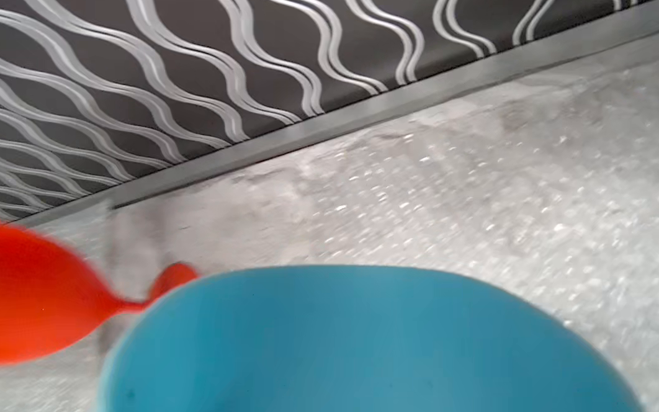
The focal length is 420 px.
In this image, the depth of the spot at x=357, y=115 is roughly 316 millimeters.
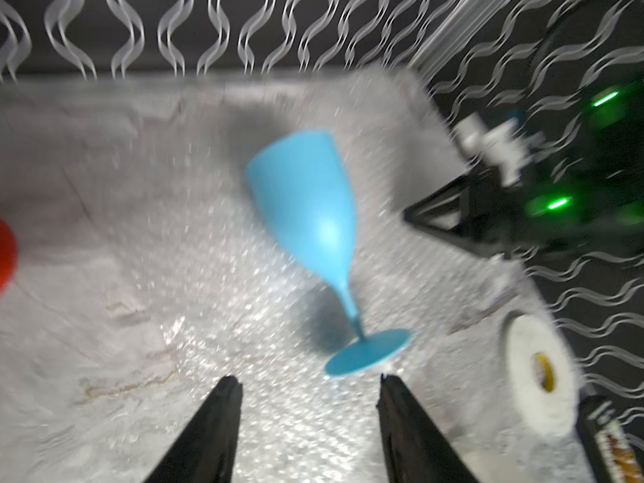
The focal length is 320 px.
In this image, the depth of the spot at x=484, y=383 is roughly 363 millimeters.
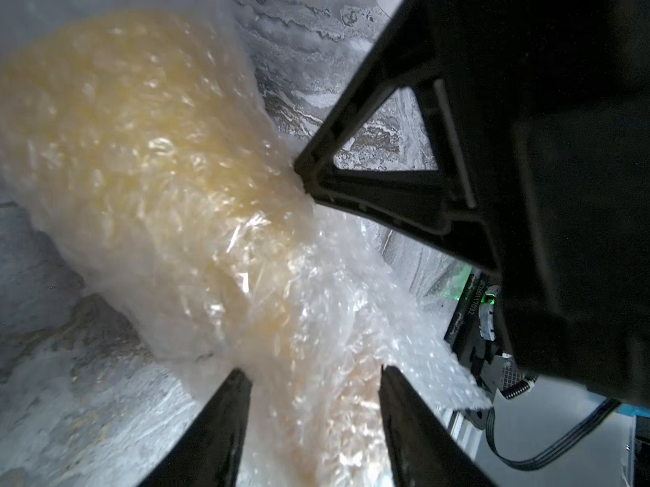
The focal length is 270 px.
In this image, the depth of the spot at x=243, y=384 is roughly 92 millimeters.
